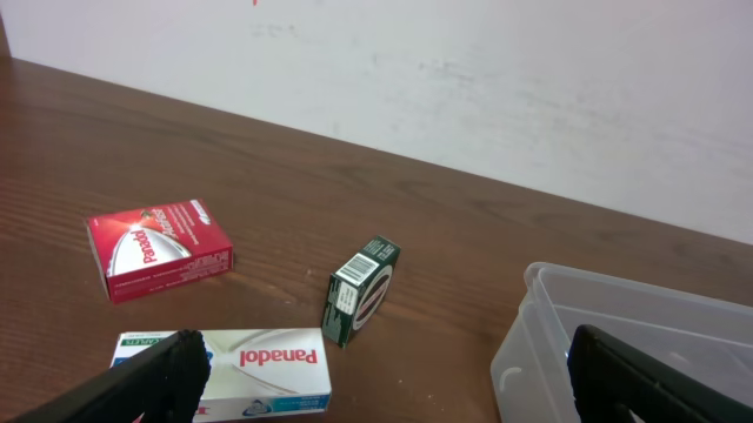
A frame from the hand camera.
**Question:** Hit the container at (x=691, y=329) from its left side, as seen in the image: would it move toward the picture's middle?
**Answer:** no

**Question:** Scanning the photo from its right edge to its left, does the centre come before or after the container at (x=691, y=329)?
**Answer:** after

